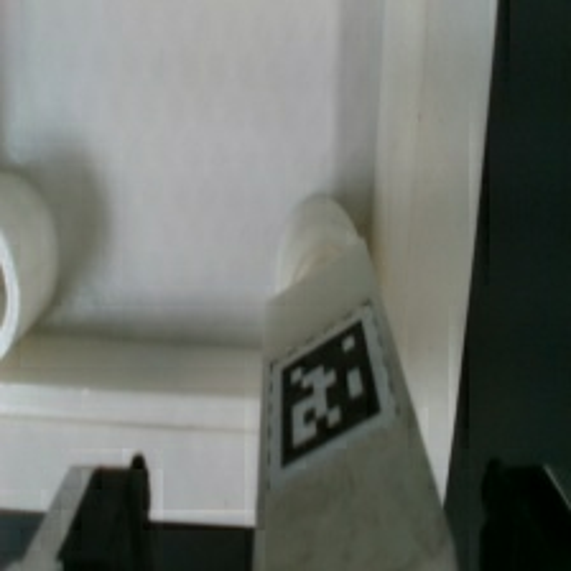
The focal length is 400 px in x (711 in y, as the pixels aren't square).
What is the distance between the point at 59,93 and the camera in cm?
14.3

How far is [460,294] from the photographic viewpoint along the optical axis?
0.132 meters

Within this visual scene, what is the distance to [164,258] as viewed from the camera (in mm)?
153

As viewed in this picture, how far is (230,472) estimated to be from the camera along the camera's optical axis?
0.139 m

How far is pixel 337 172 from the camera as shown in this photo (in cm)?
15.0

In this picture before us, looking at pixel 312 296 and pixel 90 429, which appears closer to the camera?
pixel 312 296

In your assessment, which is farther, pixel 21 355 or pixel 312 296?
pixel 21 355

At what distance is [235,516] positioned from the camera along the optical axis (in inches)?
5.59

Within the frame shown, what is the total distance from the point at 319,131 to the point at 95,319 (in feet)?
0.312

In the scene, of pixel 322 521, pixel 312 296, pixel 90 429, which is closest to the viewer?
pixel 322 521

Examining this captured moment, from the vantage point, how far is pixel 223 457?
0.454 feet

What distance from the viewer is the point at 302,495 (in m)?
0.073

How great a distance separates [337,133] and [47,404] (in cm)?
11.3

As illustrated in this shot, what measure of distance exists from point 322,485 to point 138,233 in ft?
0.346

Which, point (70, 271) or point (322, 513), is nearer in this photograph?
point (322, 513)

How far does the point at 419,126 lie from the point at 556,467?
0.379ft

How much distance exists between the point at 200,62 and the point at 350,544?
0.111 m

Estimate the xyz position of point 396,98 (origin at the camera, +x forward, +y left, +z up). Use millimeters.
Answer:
(125, -33, 32)

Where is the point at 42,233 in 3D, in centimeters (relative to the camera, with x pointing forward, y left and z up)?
(14.2, 8.7, 0.9)

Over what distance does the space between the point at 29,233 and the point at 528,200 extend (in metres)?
0.180

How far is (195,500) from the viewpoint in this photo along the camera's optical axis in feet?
0.461

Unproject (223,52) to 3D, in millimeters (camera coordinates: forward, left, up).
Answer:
(142, 23, 45)

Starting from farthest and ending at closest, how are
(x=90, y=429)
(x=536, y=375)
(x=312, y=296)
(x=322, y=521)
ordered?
(x=536, y=375)
(x=90, y=429)
(x=312, y=296)
(x=322, y=521)
